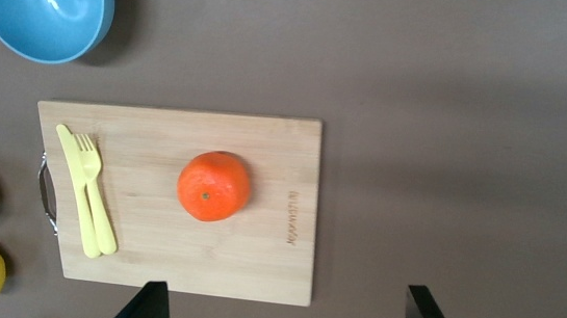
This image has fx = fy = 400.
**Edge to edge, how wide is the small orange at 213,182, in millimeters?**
about 76 millimeters

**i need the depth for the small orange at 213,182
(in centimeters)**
about 40.9 centimeters

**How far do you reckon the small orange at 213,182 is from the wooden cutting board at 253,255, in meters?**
about 0.131 meters

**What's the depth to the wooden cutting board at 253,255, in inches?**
about 19.5 inches

